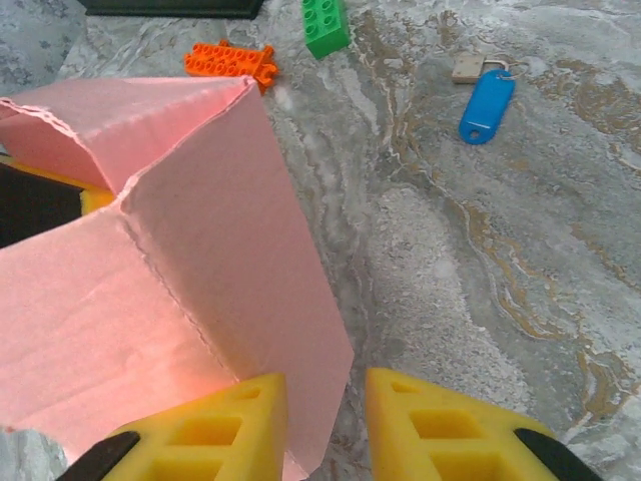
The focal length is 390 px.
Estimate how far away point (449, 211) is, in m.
0.24
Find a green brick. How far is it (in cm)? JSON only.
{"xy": [324, 15], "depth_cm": 30.8}
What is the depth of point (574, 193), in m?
0.21
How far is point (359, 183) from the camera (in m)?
0.28
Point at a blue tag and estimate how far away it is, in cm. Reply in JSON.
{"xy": [493, 92], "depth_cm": 23.9}
